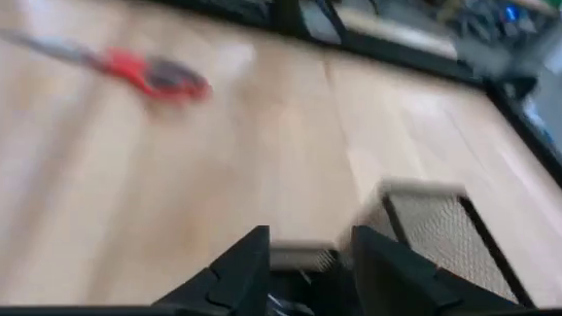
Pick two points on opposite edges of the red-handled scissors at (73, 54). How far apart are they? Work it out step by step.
Real size ≈ 19.5 cm
Endpoints: (1, 35), (207, 91)
Apparent size = √((207 − 1)² + (91 − 35)²) = 213 px
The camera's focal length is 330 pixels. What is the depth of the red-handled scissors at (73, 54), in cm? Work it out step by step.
Distance = focal length × real size ÷ apparent size = 330 × 19.5 ÷ 213 = 30.2 cm
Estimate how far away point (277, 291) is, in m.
0.209
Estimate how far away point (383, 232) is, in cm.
16.7
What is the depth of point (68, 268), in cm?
19.6
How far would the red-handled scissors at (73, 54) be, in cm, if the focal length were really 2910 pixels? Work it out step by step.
Distance = focal length × real size ÷ apparent size = 2910 × 19.5 ÷ 213 = 266.4 cm
